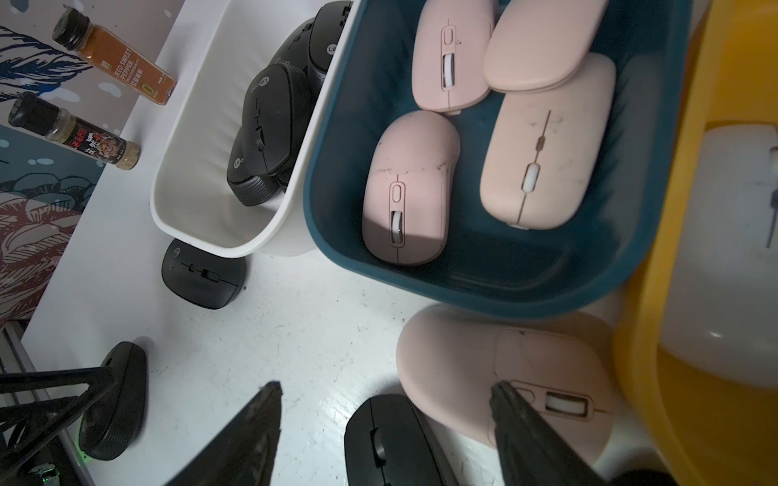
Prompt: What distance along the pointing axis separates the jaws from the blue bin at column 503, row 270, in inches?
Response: 3.1 inches.

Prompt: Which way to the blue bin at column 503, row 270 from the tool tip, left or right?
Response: Right.

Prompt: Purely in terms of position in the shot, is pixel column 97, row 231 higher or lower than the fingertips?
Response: Higher.

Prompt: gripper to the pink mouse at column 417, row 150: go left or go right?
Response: Right.

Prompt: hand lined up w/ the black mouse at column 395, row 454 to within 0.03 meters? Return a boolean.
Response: False

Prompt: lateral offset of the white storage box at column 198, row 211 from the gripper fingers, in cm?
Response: Left 17.7 centimeters.

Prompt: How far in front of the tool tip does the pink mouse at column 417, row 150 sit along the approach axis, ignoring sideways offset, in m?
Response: 0.115 meters.

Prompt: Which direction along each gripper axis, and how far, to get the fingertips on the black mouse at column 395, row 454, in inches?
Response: Right 0.2 inches, down 3.1 inches and forward 0.9 inches.

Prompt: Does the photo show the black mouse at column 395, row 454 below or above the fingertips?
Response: Below.

